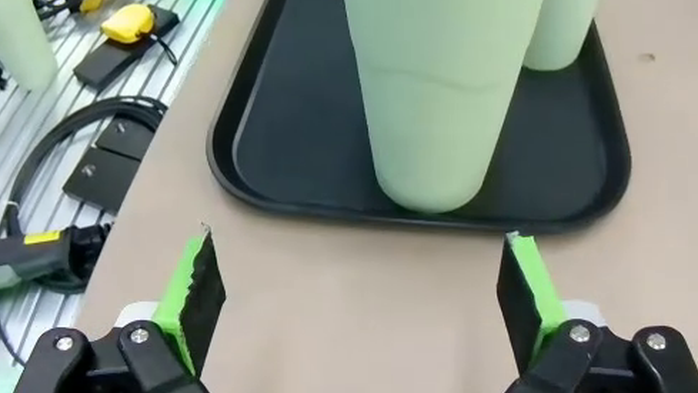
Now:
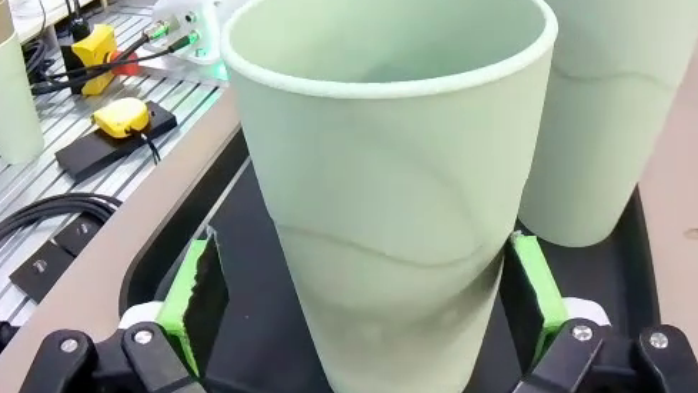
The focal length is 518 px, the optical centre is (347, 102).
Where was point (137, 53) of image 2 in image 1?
out of view
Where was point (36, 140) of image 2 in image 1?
[51, 62]
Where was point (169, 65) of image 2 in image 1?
out of view
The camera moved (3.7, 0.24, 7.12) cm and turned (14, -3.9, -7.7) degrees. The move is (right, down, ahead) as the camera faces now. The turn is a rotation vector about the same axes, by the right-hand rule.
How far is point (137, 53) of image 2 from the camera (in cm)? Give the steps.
Same point in image 1: out of view, so can't triangulate
Estimated depth ≈ 71.3 cm
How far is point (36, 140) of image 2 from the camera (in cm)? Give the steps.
Same point in image 1: (51, 62)
Lens distortion: too large to triangulate
Estimated depth ≈ 57.0 cm
